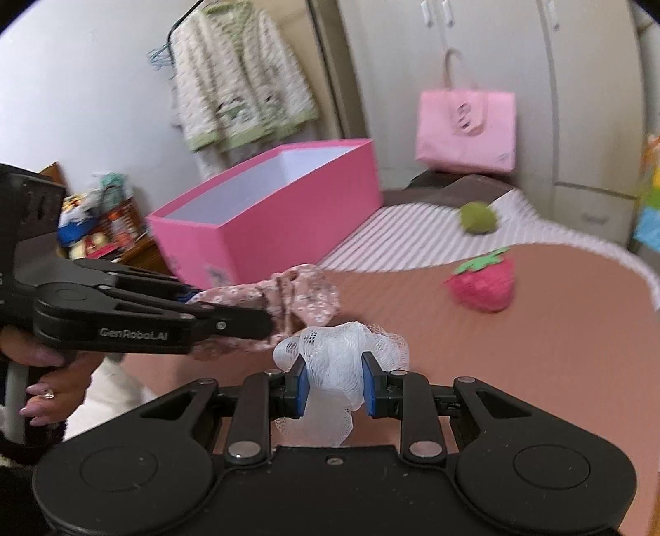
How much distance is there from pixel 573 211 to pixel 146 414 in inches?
46.00

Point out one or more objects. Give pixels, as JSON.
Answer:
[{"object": "white mesh pouf", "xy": [338, 351]}]

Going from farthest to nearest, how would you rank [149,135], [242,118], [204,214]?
[149,135], [242,118], [204,214]

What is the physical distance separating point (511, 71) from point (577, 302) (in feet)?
2.790

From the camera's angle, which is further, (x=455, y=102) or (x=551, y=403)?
(x=455, y=102)

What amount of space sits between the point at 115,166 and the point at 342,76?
1144 millimetres

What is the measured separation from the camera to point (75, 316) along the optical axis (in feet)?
0.302

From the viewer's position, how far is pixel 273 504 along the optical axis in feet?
0.136

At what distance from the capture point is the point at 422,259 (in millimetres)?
331

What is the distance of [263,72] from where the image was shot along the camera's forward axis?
3.176ft

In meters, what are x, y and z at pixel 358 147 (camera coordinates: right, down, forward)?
(0.032, -0.192, 0.385)

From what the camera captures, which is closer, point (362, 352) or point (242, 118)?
point (362, 352)

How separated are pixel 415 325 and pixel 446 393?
17.5 centimetres

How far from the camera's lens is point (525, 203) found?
483mm

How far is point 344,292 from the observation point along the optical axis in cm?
31.1

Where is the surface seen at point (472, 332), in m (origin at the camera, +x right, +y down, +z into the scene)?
(0.113, 0.035, 0.236)

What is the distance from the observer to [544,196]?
2.729ft

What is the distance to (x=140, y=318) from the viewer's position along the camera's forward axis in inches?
4.45
